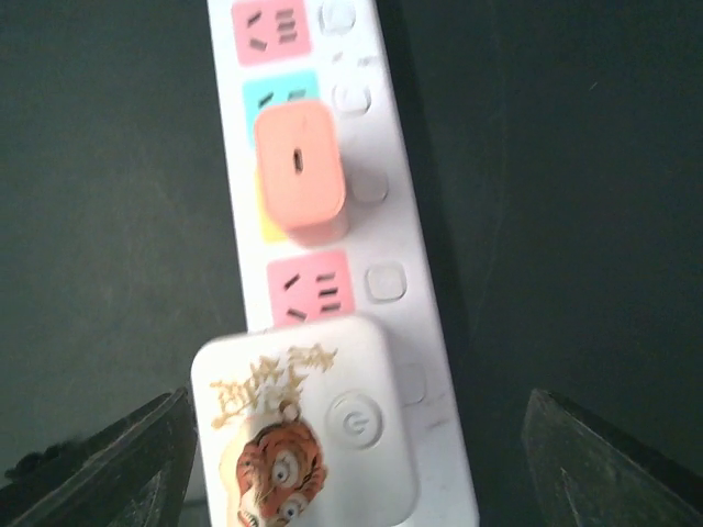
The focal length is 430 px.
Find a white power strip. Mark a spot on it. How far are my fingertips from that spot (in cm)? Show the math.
Where the fingertips would meet: pixel (359, 414), depth ≈ 9.6 cm
White power strip: pixel (281, 49), depth ≈ 19.5 cm
Ahead = object depth − fingertip depth = 19.5 − 9.6 = 9.9 cm
Right of the fingertips ≈ -3.3 cm
Down from the fingertips ≈ -13.2 cm
Total distance = √(ahead² + right² + down²) = √(9.9² + (-3.3)² + (-13.2)²) = 16.8 cm
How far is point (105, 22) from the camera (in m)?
0.236
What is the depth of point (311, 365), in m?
0.116
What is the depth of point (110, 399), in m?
0.204
